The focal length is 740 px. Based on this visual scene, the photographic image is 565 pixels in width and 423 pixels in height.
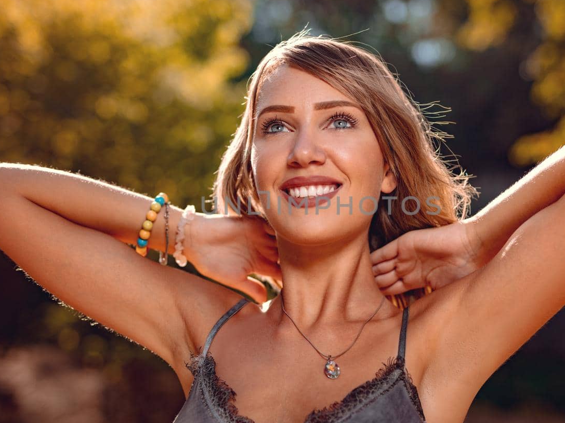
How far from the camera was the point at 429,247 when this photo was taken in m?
2.22

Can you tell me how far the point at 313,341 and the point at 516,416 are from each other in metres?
10.9

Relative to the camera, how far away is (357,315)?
225 centimetres

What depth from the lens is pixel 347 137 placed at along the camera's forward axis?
86.4 inches

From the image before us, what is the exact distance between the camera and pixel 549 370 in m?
13.6

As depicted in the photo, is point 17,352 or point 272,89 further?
point 17,352

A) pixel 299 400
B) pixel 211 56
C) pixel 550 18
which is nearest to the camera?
pixel 299 400

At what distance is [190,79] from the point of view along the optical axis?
25.7ft

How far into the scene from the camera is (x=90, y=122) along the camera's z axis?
7.34 metres

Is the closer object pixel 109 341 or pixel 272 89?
pixel 272 89

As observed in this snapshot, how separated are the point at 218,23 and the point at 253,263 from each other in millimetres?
6114

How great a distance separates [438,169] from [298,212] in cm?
59

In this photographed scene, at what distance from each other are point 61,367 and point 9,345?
1.54 m

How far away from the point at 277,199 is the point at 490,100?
16520 millimetres

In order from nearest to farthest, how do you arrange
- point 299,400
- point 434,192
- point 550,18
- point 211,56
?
1. point 299,400
2. point 434,192
3. point 550,18
4. point 211,56

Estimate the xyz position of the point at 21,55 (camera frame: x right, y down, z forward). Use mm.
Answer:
(-2473, -1486, 7158)

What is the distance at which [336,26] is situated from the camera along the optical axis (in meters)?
21.8

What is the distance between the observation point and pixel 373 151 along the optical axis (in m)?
2.24

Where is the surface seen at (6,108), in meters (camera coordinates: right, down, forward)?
(-2.61, -0.98, 7.14)

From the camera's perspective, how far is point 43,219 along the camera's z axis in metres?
2.32

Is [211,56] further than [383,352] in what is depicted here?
Yes

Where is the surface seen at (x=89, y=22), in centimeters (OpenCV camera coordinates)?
(-192, -189, 747)

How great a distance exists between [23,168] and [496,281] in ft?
5.00
